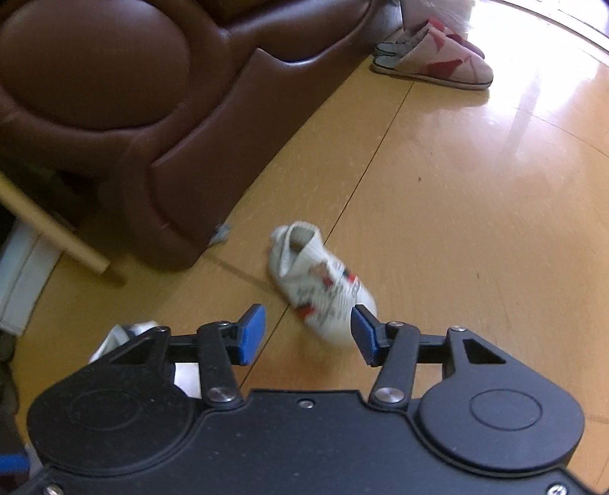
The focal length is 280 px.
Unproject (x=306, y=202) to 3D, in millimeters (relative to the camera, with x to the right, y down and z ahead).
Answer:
(0, -60, 358)

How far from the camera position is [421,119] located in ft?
1.317

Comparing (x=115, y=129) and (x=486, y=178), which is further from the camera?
(x=486, y=178)

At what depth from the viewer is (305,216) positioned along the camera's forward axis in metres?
0.347

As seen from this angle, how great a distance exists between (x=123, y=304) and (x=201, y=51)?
1.111ft

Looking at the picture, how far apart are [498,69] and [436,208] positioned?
52.2 cm

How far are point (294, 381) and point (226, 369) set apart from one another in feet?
0.704

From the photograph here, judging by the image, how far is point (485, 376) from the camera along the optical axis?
59 mm

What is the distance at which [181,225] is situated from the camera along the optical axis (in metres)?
0.297

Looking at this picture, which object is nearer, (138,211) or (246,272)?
(138,211)

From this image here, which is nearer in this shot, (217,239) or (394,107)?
(217,239)

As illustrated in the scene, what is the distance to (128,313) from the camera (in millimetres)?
327

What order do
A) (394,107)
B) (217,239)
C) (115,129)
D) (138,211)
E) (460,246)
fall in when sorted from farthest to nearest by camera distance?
(394,107) > (217,239) > (460,246) > (138,211) > (115,129)

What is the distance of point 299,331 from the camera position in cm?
28.0

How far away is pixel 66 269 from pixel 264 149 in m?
0.452

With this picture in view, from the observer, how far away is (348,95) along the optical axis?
1.529ft

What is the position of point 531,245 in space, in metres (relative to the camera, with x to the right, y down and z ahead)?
(0.276, -0.005, 0.267)

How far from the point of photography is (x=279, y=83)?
341mm

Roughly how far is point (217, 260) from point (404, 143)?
308mm

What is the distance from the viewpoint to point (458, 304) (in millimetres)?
259

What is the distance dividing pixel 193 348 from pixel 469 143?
444 mm

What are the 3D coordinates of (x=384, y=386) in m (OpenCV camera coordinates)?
(0.019, 0.034, 0.062)

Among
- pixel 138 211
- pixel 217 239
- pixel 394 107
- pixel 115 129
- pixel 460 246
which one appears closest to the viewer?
pixel 115 129
